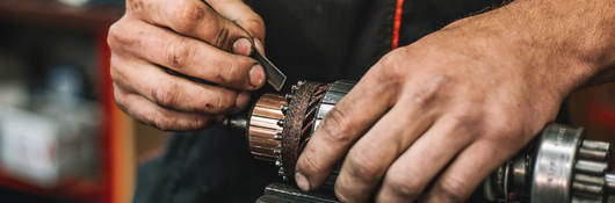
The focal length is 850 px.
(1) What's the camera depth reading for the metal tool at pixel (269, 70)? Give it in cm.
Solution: 44.7
